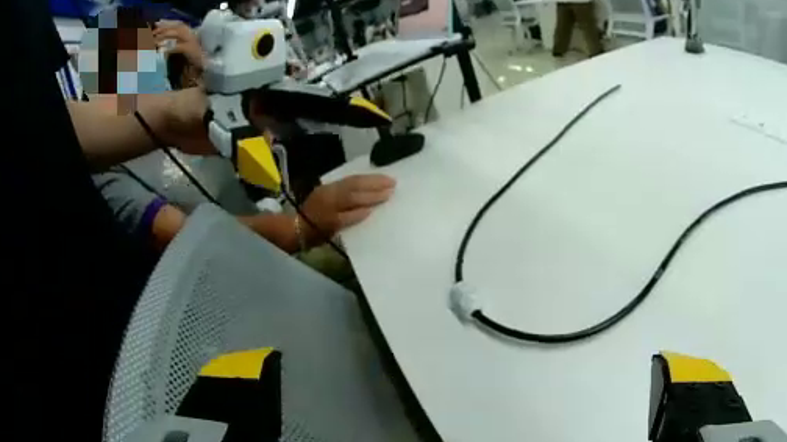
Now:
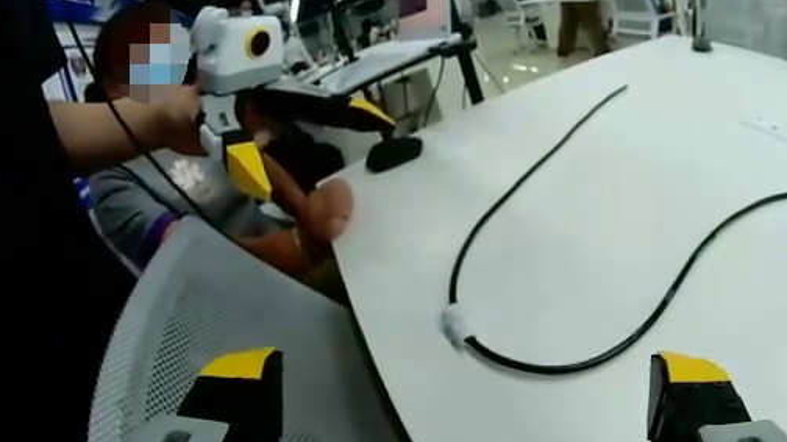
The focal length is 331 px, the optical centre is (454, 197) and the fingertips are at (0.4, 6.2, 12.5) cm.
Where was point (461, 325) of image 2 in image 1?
[468, 301]
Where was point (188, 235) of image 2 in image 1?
[206, 224]
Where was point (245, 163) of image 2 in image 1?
[257, 156]
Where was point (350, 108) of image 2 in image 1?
[351, 106]
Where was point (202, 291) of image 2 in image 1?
[220, 275]
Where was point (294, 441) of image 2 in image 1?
[295, 436]
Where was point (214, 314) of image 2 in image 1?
[232, 296]
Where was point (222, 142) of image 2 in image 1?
[232, 138]
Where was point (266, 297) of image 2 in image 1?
[279, 283]
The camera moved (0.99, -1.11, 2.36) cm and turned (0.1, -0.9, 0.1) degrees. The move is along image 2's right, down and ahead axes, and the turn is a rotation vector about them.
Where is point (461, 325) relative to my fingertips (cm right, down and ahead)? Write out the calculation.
Match in image 1: (468, 301)
Lens distortion: too large to triangulate
Estimated depth ≈ 24.3 cm
Right of the camera ≈ 0.6 cm
Down from the camera ≈ 10.0 cm
Offset = (right, down, depth) - fingertips = (0.6, 10.0, 24.3) - (0.4, 6.2, 12.5) = (0.2, 3.8, 11.8) cm
Would the fingertips close on that exact spot? no
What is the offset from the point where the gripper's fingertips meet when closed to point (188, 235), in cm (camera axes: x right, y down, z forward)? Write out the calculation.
Match in image 1: (206, 224)
Lens distortion: too large to triangulate
Estimated depth ≈ 21.1 cm
Right of the camera ≈ -22.5 cm
Down from the camera ≈ 3.2 cm
Offset = (right, down, depth) - fingertips = (-22.5, 3.2, 21.1) - (0.4, 6.2, 12.5) = (-22.9, -3.0, 8.6) cm
Would the fingertips close on that exact spot? no
